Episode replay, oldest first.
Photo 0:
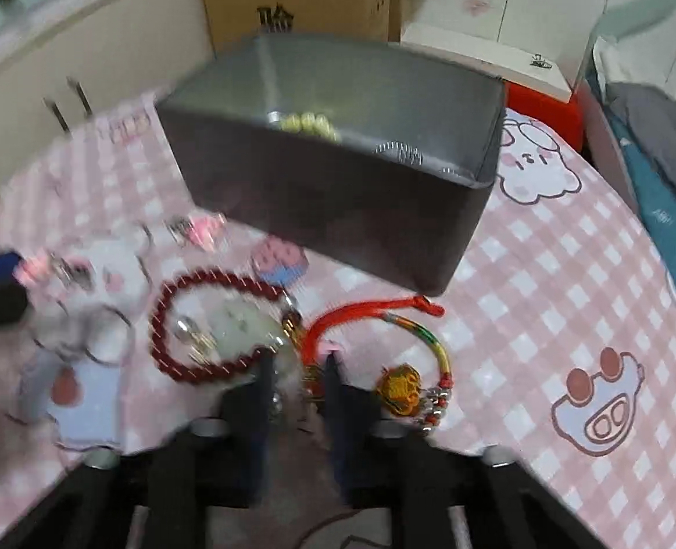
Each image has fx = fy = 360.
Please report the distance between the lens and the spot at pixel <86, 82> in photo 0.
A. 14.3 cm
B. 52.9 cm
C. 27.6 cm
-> B
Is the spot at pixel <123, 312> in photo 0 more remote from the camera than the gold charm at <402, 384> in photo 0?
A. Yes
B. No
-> A
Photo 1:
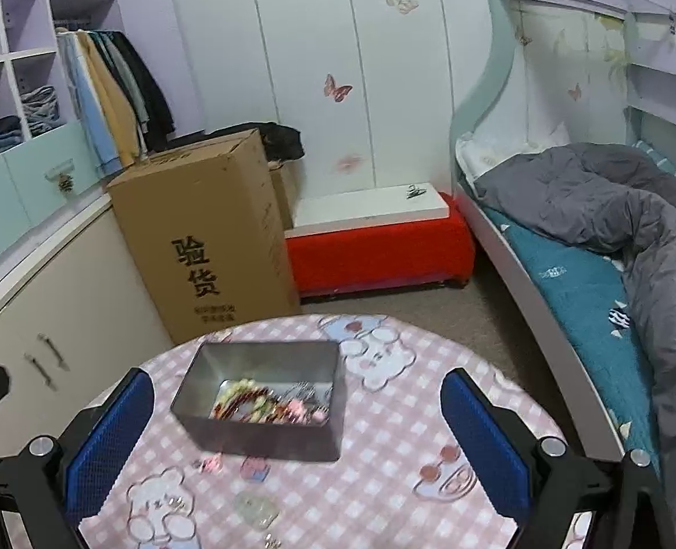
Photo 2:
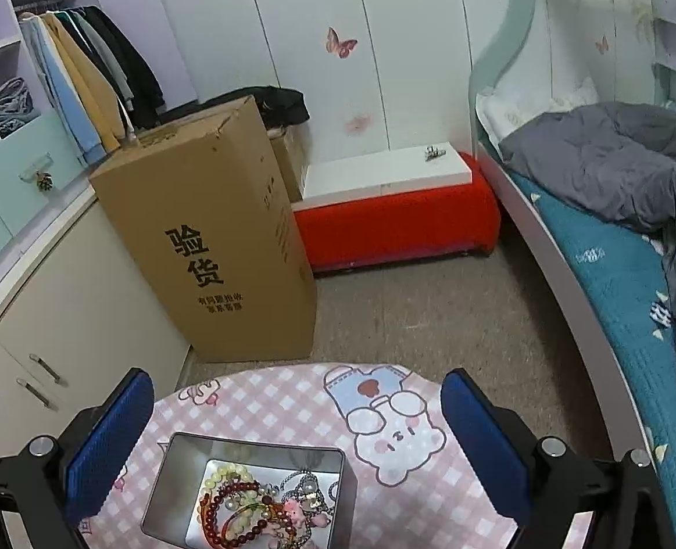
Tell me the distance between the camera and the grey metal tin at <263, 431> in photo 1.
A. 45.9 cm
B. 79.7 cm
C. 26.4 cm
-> C
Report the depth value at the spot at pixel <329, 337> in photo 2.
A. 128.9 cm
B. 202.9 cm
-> A
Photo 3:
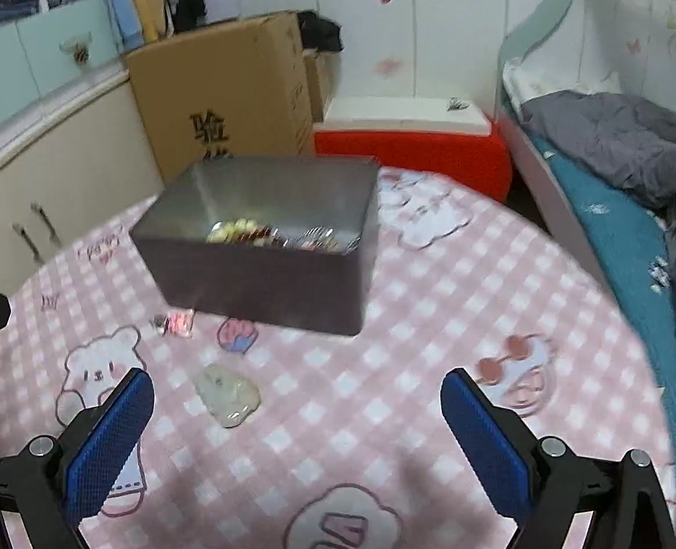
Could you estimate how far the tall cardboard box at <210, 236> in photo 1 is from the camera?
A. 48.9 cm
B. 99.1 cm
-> B
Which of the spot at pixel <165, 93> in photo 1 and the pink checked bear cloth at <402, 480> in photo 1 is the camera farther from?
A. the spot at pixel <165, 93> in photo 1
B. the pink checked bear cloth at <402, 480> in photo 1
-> A
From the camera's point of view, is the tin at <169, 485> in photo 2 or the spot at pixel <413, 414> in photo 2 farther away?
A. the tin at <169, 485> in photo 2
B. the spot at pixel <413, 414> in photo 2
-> B
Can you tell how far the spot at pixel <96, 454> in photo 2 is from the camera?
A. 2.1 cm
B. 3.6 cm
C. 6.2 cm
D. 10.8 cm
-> C
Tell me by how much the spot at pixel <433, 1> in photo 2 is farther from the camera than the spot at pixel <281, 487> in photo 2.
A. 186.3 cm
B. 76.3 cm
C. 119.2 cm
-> B
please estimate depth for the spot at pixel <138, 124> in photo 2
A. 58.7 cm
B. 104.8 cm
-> B
